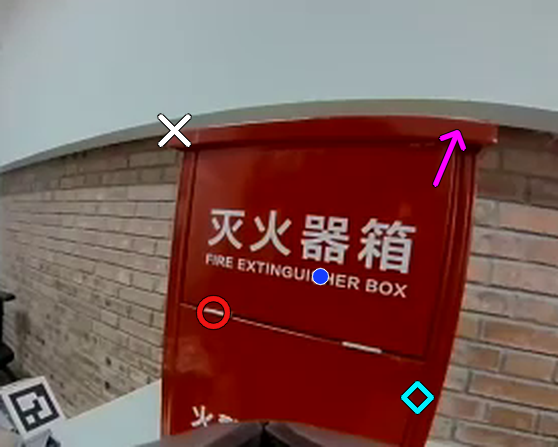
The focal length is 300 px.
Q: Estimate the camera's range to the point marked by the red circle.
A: 0.343 m
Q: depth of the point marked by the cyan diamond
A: 0.239 m
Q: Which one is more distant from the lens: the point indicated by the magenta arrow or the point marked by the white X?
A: The point marked by the white X
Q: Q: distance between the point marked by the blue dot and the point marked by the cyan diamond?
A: 0.148 m
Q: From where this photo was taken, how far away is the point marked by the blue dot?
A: 0.291 m
